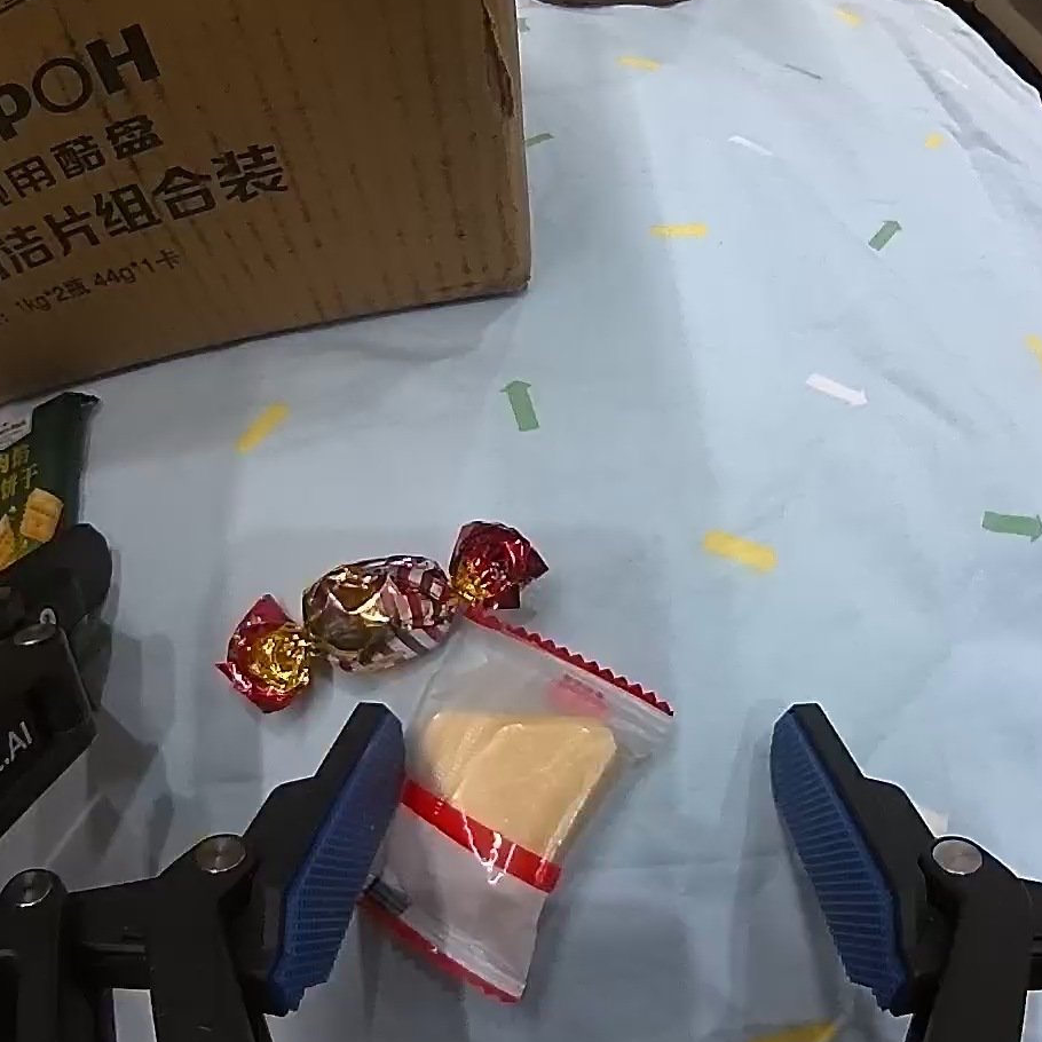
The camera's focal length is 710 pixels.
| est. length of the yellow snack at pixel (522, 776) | 3.1 cm |
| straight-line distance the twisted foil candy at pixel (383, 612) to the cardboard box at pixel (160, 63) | 10.8 cm |
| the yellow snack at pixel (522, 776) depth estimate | 11.4 cm |
